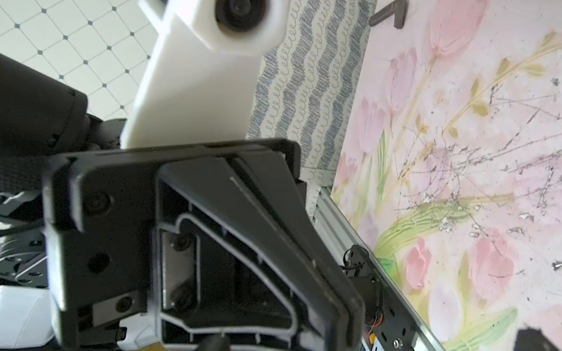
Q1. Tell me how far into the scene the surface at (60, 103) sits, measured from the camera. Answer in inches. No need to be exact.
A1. I'd estimate 8 in.

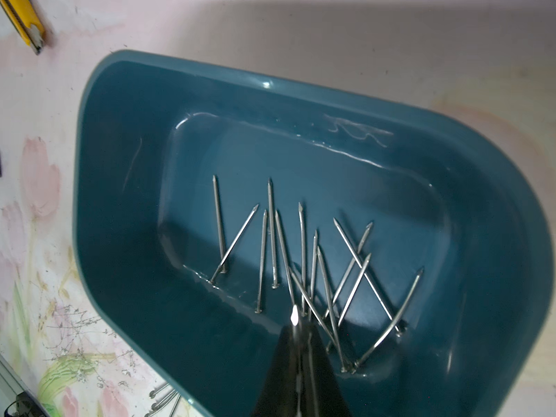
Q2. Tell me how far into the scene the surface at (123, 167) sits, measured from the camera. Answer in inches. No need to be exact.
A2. I'd estimate 7 in.

